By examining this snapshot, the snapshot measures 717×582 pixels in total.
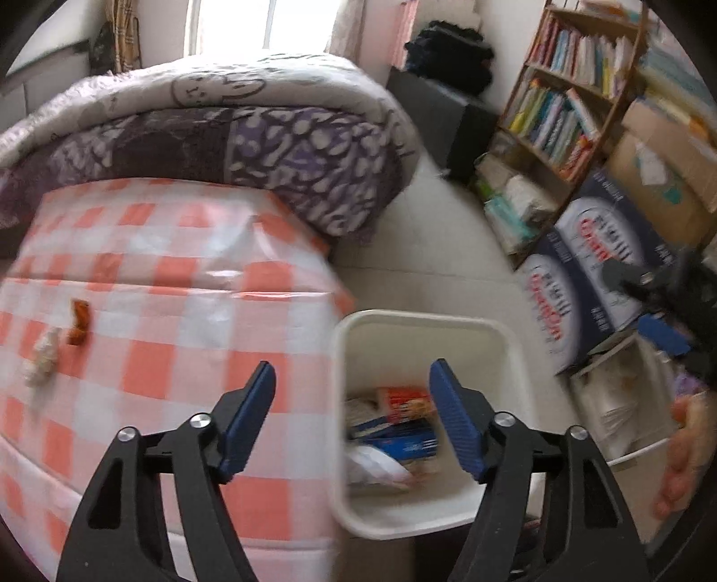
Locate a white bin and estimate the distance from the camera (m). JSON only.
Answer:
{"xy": [507, 340], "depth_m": 0.301}

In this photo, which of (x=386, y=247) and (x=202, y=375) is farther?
(x=386, y=247)

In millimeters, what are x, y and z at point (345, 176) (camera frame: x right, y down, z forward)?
(-12, -191, 412)

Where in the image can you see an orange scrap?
[79, 322]

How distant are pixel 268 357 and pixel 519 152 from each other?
1067mm

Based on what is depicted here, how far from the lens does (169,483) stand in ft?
0.486

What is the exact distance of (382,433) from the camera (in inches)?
15.20

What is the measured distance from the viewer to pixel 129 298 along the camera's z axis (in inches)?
9.22

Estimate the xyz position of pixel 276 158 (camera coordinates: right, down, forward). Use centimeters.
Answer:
(-12.5, -22.6, 39.9)

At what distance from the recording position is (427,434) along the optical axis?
1.300 ft

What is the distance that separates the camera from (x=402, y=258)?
741 millimetres

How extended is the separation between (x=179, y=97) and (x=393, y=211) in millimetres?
715

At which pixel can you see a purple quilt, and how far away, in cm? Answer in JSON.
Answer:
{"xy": [224, 129], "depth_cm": 36.6}

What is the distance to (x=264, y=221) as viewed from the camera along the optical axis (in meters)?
0.352

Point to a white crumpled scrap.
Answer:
[43,356]

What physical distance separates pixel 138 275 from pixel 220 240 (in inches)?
4.45

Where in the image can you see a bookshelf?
(569, 89)

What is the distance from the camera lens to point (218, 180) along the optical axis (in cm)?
40.4

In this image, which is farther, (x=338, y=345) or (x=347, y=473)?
(x=347, y=473)

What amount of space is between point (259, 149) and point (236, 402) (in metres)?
0.432

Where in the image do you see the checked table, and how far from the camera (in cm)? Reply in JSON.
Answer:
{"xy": [179, 286], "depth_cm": 25.8}

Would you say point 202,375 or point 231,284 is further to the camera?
point 231,284

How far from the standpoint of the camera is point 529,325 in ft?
2.261
